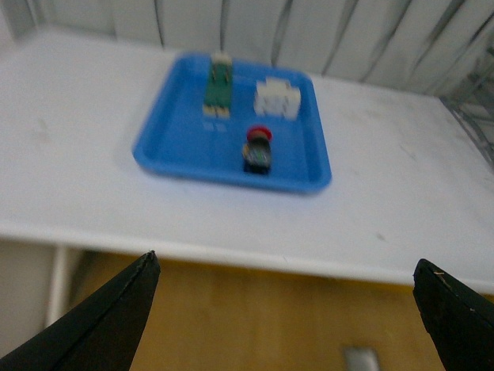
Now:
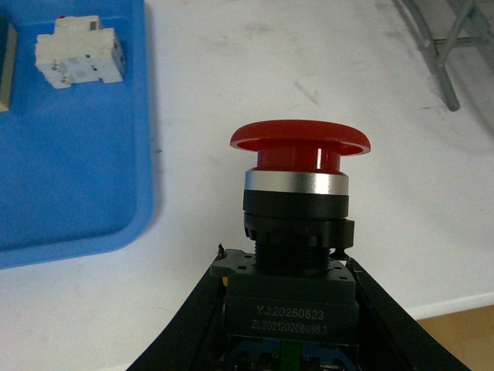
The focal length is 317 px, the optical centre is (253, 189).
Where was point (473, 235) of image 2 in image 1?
[431, 227]
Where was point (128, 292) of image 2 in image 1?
[209, 193]
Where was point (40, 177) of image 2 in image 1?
[168, 127]
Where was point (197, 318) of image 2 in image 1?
on the gripper
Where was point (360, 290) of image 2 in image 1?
on the gripper
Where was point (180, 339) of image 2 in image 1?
on the gripper
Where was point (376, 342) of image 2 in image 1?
on the gripper
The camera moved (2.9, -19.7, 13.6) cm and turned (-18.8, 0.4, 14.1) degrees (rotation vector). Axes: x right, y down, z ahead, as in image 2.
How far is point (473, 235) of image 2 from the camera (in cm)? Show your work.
Match in image 1: (431, 227)
Lens distortion: small
Without the rotation = (431, 227) rotated by (18.8, -0.4, -14.1) degrees = (426, 76)
Shift in y = 76 - 235 = -159 px
Pixels from centre = 76 - 189 = -113 px
Depth = (focal length * move down - pixels from centre * move ahead) / shift = (317 * (-19.7) - (-113) * 13.6) / (-159) = (-6244.9 - (-1536.8)) / (-159) = -4708.1 / (-159) = 29.6 cm
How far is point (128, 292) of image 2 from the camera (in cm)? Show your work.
Match in image 1: (209, 193)
Lens distortion: small
Without the rotation = (209, 193) rotated by (18.8, -0.4, -14.1) degrees = (194, 98)
Shift in y = 98 - 292 = -194 px
Pixels from centre = 98 - 189 = -91 px
Depth = (focal length * move down - pixels from centre * move ahead) / shift = (317 * (-19.7) - (-91) * 13.6) / (-194) = (-6244.9 - (-1237.6)) / (-194) = -5007.3 / (-194) = 25.8 cm
